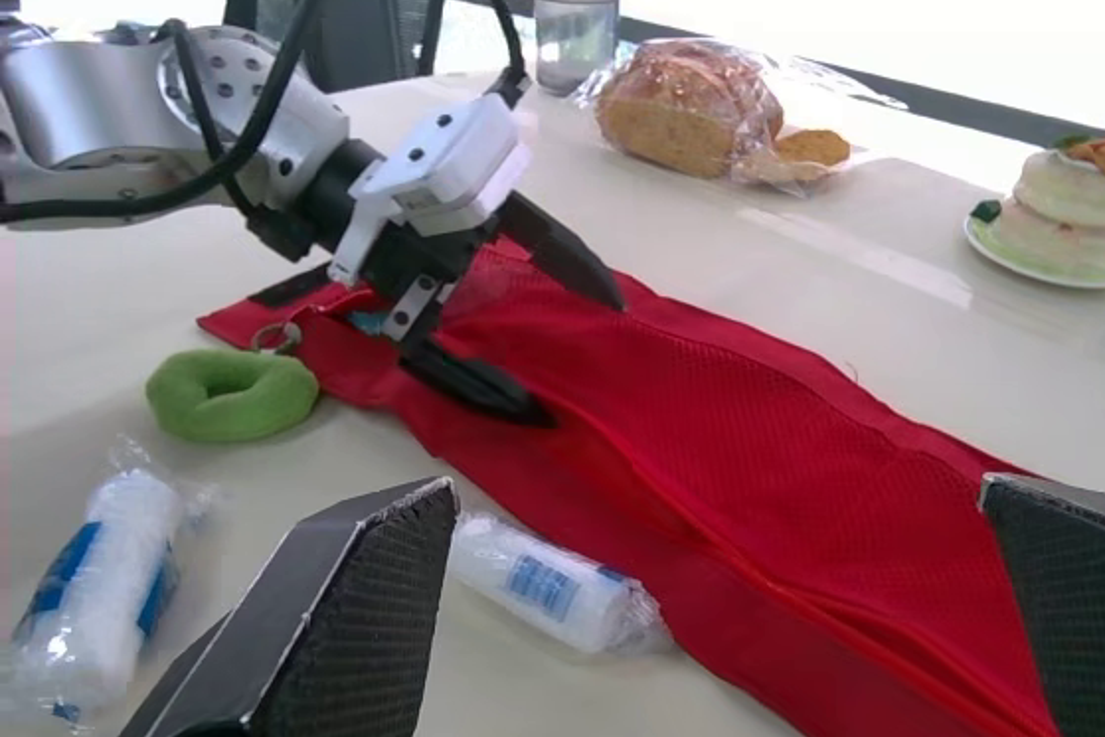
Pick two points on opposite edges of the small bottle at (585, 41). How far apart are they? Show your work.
Actual size ≈ 7.4 cm
Edges: (538, 41), (615, 41)
Size in pixels = 615 - 538 = 77 px
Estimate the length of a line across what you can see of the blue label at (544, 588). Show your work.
Actual size ≈ 2.4 cm
Edges: (511, 571), (571, 603)
Size in pixels = √((571 - 511)² + (603 - 571)²) = 68 px
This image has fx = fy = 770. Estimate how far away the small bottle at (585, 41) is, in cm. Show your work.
Depth = focal length · actual size / size in pixels = 770 · 7.4 / 77 = 74.0 cm
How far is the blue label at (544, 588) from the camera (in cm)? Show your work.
Depth = focal length · actual size / size in pixels = 770 · 2.4 / 68 = 27.2 cm
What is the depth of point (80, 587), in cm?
25.2
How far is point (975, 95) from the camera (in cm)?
77.4
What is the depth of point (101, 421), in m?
0.350
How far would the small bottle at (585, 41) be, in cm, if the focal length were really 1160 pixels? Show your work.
Depth = focal length · actual size / size in pixels = 1160 · 7.4 / 77 = 111.5 cm
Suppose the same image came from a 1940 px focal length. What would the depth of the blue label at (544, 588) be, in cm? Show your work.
Depth = focal length · actual size / size in pixels = 1940 · 2.4 / 68 = 68.5 cm
